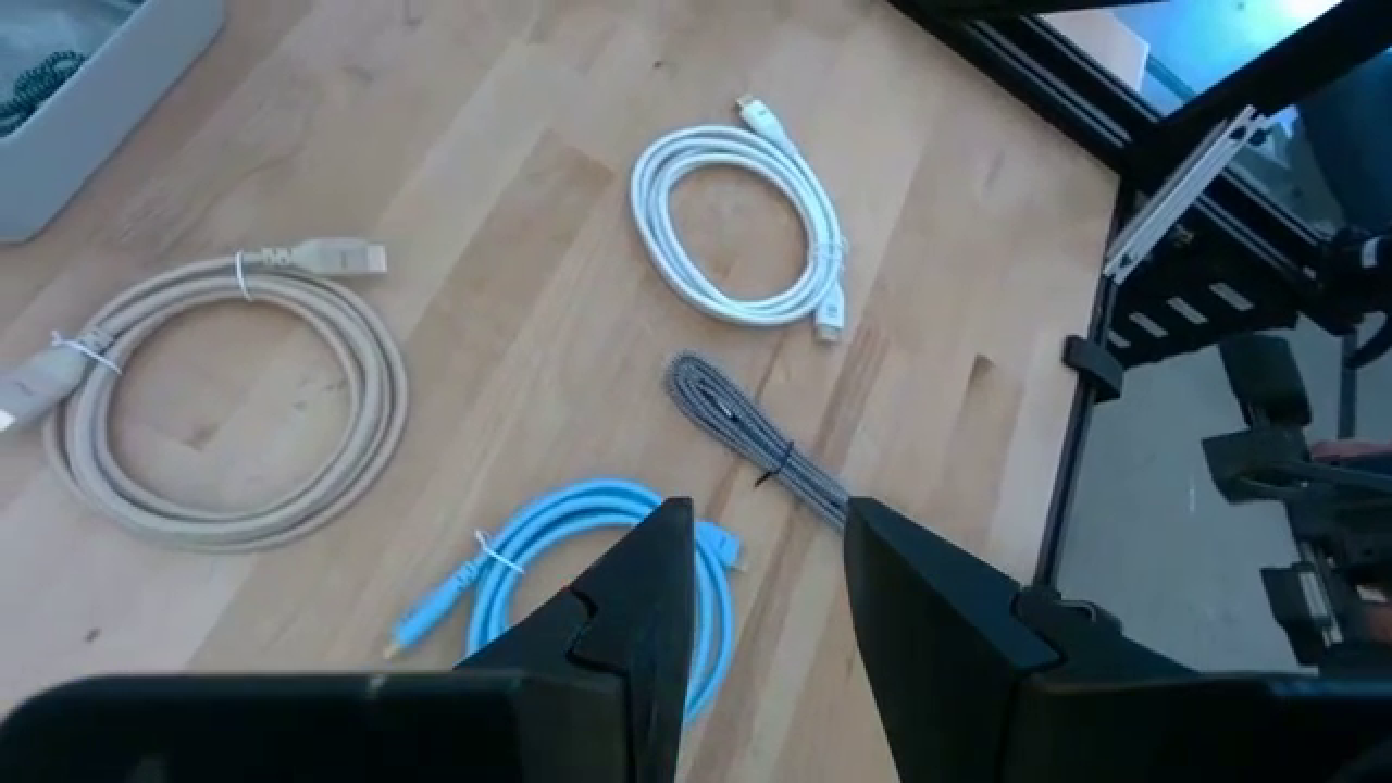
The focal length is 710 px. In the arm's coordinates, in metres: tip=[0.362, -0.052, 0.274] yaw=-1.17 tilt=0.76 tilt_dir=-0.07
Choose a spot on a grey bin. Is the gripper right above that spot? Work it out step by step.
Grey bin: at (70, 138)
Where the gripper would land: (506, 594)
Error right in the image ≈ -0.207 m
Error up in the image ≈ 0.189 m
Image right, in the arm's axes = (cos(yaw), sin(yaw)) = (cos(-1.17), sin(-1.17)) = (0.390, -0.921)
Image up, in the arm's axes = (-sin(yaw), cos(yaw)) = (0.921, 0.390)
Move = error right · image right + error up · image up = -0.207 · (0.390, -0.921) + 0.189 · (0.921, 0.390) = (0.093, 0.264) m
Goal = tip + move = (0.362, -0.052) + (0.093, 0.264) = (0.455, 0.212) m
Length of the move = √(0.093² + 0.264²) = 0.280 m
Lined up (within 0.02 m)? 0.280 ≥ 0.02, so no
